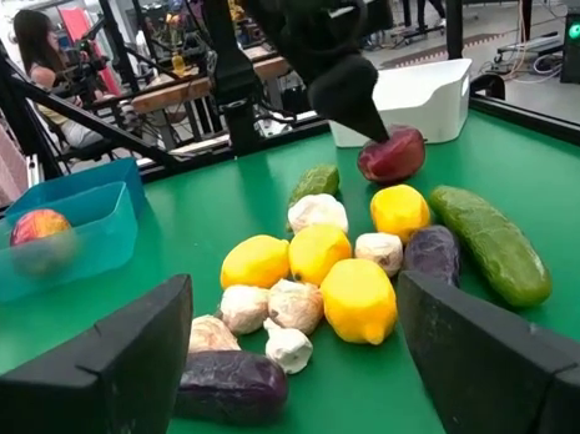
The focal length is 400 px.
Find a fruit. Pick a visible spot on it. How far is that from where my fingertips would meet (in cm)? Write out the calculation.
Where the fingertips would meet: pixel (291, 292), depth ≈ 10.9 cm
Fruit: pixel (393, 154), depth ≈ 47.6 cm
Ahead = object depth - fingertip depth = 47.6 - 10.9 = 36.7 cm
Right of the fingertips ≈ 15.6 cm
Down from the fingertips ≈ -10.1 cm
Straight-line distance = sqrt(ahead^2 + right^2 + down^2) = sqrt(36.7^2 + 15.6^2 + (-10.1)^2) = 41.1 cm
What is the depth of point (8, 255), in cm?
47.0
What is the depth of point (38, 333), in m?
0.426
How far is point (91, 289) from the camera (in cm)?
47.9
